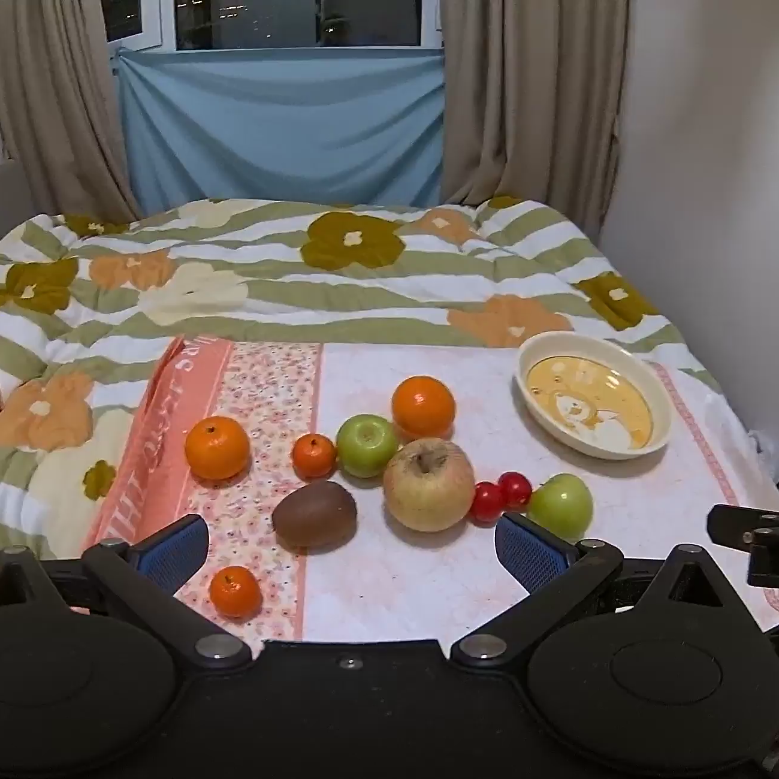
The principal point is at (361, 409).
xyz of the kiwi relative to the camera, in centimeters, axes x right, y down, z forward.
(-2.4, 7.4, 33.1)
